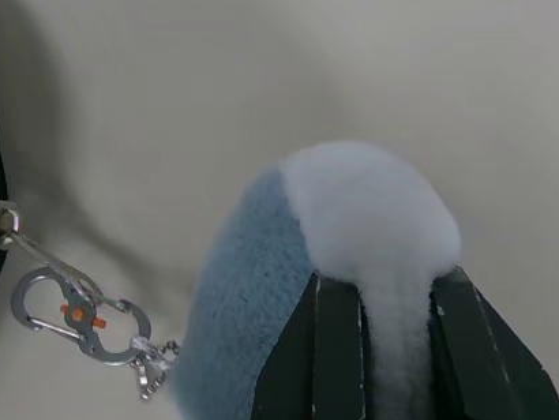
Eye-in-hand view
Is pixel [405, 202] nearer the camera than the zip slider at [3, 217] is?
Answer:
Yes
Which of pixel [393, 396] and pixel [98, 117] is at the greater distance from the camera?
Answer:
pixel [98, 117]
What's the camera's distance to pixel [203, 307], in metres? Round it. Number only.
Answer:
0.11
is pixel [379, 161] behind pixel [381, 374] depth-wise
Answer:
Yes
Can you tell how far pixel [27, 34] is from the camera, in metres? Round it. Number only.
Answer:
0.17
